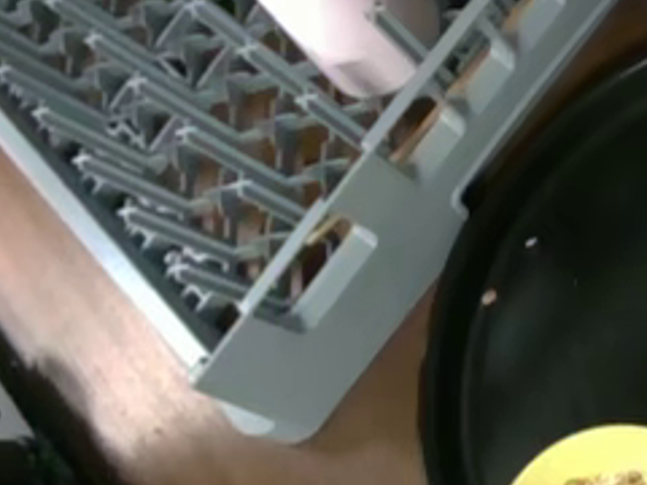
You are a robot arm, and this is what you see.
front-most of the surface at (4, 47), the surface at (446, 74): The surface at (446, 74).
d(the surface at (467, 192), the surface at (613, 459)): 166 mm.
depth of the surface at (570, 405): 418 mm.
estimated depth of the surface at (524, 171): 457 mm.
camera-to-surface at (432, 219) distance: 456 mm.
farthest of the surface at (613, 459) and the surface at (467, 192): The surface at (467, 192).
